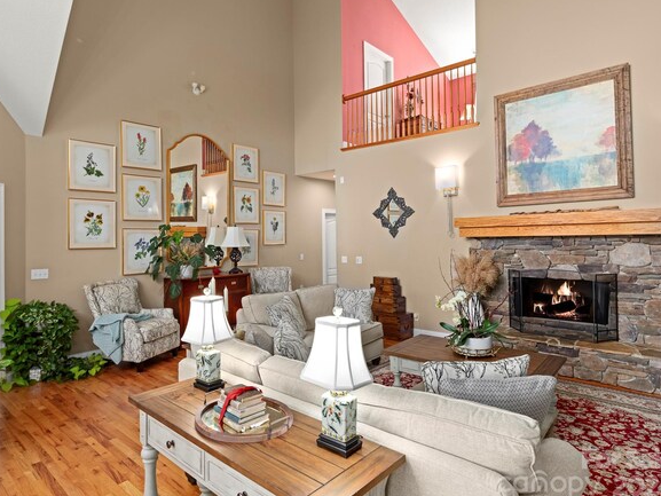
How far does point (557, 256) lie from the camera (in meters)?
4.66

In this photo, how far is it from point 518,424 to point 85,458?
8.93 ft

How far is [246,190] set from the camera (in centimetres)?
673

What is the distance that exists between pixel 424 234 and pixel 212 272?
10.3 feet

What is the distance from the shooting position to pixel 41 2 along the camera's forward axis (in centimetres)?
342

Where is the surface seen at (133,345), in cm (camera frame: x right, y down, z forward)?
(-211, 104, 439)

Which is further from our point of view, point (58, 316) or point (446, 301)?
point (446, 301)

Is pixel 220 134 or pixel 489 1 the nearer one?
pixel 489 1

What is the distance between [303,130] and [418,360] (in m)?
5.24

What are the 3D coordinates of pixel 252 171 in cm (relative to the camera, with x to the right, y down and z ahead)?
(-130, -129, 681)

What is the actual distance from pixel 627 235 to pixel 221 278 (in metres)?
4.95

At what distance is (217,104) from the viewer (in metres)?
6.30

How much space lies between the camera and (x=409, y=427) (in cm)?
153

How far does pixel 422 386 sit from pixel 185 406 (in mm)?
1228

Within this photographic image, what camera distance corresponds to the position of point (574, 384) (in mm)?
3952

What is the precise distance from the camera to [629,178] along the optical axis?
4.21 m

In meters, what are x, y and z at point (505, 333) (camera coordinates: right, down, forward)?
(2.02, 0.99, 4.69)

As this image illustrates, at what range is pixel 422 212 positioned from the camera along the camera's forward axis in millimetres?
5826

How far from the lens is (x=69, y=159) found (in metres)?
4.74

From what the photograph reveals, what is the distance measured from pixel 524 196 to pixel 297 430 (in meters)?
4.30

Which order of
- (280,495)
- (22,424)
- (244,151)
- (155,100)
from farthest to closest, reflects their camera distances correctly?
1. (244,151)
2. (155,100)
3. (22,424)
4. (280,495)

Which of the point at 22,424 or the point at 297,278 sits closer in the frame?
the point at 22,424

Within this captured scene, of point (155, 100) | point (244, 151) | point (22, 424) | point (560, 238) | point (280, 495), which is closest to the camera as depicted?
point (280, 495)
